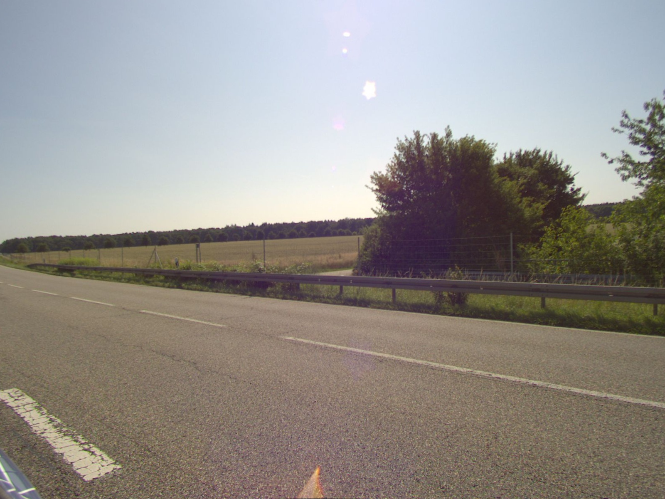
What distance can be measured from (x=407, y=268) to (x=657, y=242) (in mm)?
9267

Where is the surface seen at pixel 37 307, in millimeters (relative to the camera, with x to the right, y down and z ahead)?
(-9167, 1767, 12671)

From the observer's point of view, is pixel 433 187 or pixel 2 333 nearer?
pixel 2 333

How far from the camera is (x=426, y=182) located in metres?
19.7

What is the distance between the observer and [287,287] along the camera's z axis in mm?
14827

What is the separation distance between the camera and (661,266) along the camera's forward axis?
12984 mm

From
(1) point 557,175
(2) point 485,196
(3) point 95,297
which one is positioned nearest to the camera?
(3) point 95,297

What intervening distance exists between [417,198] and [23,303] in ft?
55.9

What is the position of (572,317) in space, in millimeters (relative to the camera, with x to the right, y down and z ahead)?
(4881, 1333, 8557)

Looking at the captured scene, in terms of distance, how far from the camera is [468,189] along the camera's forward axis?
60.9 feet

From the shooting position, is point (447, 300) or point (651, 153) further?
point (651, 153)

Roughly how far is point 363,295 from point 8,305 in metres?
11.6

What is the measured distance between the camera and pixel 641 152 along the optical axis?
1598cm

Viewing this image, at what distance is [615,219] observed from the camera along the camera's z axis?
14502 millimetres

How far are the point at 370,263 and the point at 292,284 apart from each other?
7.76 meters

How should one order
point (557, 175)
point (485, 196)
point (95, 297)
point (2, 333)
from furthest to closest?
point (557, 175) > point (485, 196) > point (95, 297) > point (2, 333)

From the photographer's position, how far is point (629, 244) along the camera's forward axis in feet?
45.0

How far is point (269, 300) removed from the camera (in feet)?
44.9

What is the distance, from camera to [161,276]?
21.0m

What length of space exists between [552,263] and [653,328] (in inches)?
351

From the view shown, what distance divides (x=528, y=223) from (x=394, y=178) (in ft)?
21.9

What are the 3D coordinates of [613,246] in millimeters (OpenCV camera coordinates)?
(9376, -108, 14068)

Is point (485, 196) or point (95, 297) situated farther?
point (485, 196)
